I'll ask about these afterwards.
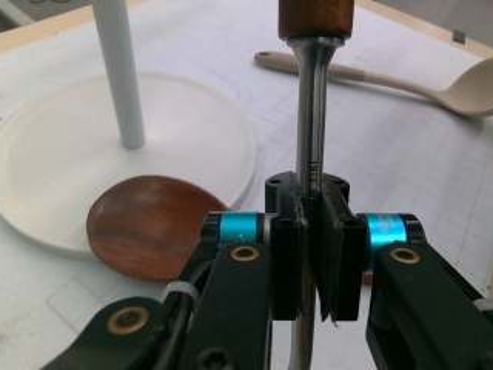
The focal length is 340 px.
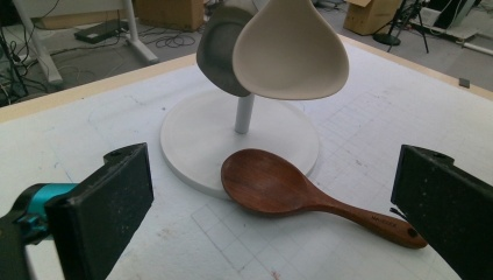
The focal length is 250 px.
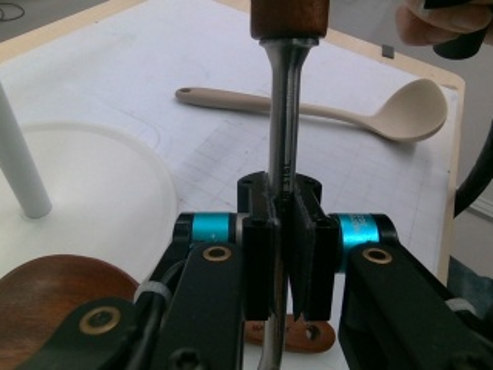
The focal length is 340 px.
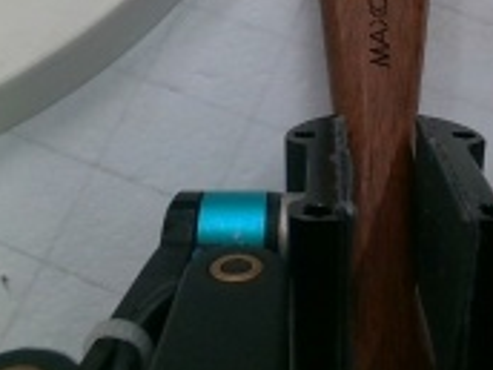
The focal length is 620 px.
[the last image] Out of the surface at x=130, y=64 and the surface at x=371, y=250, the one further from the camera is the surface at x=130, y=64.
